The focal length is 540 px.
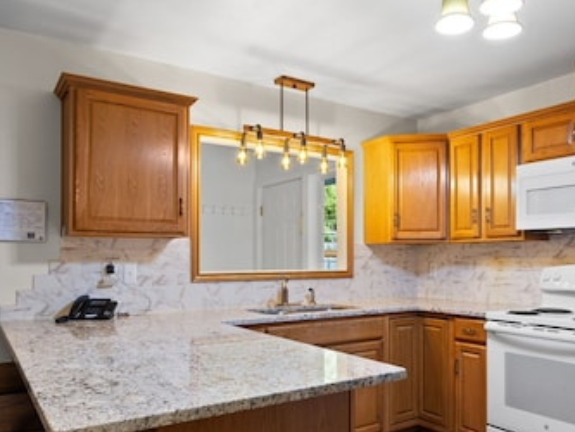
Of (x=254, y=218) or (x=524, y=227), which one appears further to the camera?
(x=254, y=218)

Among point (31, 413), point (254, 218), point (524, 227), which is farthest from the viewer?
point (254, 218)

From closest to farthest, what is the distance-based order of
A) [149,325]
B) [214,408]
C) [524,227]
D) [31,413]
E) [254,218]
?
[214,408], [31,413], [149,325], [524,227], [254,218]

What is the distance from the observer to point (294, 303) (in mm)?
3727

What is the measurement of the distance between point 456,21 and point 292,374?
4.41 feet

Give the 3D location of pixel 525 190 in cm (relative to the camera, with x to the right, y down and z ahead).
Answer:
(147, -15, 320)

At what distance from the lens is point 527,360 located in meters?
2.77

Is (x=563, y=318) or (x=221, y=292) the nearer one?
(x=563, y=318)

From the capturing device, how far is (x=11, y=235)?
294 centimetres

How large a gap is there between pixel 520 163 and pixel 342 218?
137 cm

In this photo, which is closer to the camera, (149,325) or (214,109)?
(149,325)

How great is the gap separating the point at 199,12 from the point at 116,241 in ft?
4.46

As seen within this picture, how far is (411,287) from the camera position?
4.41 meters

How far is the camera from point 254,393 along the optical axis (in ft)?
4.08

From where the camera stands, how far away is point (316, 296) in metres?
3.92

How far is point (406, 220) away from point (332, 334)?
1.14 metres

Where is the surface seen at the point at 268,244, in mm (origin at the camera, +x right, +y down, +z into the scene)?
(-120, 208, 3841)

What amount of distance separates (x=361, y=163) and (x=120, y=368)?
297cm

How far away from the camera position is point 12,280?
2.93 meters

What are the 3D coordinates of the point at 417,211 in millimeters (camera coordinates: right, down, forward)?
(957, -27, 3877)

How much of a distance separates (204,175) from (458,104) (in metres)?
2.02

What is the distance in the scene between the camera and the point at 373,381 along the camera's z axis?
139 centimetres

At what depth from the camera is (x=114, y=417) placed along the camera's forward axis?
1.09 m
